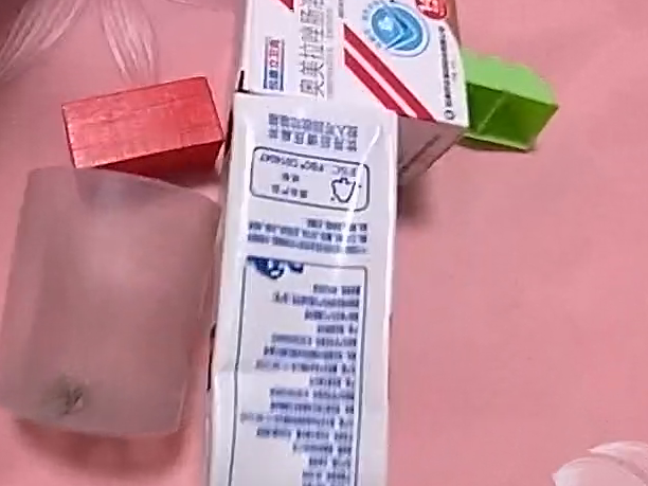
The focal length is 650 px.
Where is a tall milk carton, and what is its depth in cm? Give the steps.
Position in the image: (300, 375)
Endpoints: (211, 369), (388, 383)
Span in pixels = sqrt((388 - 211)^2 + (383 - 369)^2) = 178 px
Physical span ≈ 3.6 cm
Distance = focal length * physical span / span in pixels = 650 * 3.6 / 178 = 13.1 cm
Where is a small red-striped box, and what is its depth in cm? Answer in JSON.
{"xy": [358, 52], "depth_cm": 14.0}
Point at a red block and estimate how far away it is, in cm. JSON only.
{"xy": [146, 137], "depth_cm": 15.9}
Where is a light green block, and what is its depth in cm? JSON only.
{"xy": [506, 100], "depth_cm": 17.3}
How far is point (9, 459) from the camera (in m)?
0.167
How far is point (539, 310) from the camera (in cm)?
18.1
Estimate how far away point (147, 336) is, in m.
0.136
